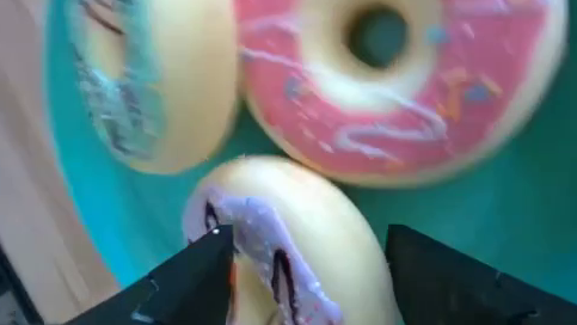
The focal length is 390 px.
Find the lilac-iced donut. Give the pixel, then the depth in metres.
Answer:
(301, 278), 0.094 metres

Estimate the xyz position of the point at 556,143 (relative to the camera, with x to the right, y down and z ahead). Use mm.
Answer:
(69, -5, 101)

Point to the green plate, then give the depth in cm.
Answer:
(570,206), 10.0 cm

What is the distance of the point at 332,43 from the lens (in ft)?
0.339

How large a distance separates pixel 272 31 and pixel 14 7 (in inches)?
6.44

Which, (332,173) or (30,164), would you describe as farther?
(30,164)

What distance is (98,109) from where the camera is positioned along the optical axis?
121 millimetres

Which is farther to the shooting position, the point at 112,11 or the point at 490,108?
the point at 112,11

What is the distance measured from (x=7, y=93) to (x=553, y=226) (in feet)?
0.843

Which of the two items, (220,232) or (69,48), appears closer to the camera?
(220,232)

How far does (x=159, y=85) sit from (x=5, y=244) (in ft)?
0.766

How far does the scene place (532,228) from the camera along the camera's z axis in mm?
108

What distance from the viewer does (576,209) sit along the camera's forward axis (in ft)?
0.325

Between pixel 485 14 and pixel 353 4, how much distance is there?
32 millimetres

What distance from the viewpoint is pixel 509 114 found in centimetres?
8.8

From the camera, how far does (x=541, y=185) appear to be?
0.105 metres

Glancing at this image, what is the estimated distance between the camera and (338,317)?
9.0cm

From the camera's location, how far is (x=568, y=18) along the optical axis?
9.3cm

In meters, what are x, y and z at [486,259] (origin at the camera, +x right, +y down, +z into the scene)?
(0.060, 0.030, 0.117)
